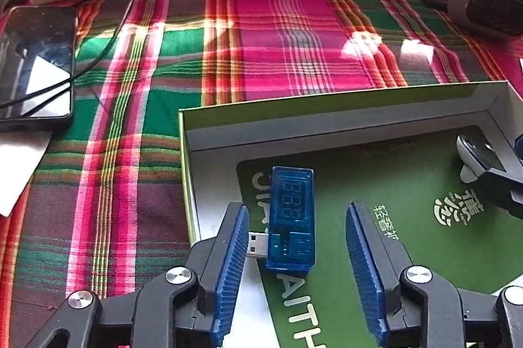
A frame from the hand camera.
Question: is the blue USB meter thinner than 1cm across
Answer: Nope

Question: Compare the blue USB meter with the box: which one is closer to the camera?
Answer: The blue USB meter

